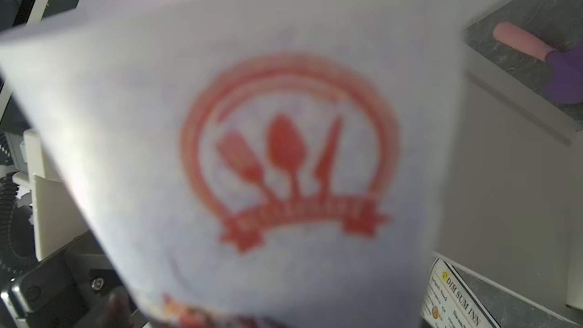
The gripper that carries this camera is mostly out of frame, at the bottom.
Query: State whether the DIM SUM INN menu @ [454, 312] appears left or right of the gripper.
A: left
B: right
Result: B
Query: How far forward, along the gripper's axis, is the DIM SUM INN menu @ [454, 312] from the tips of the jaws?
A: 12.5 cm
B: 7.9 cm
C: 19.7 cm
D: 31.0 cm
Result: C
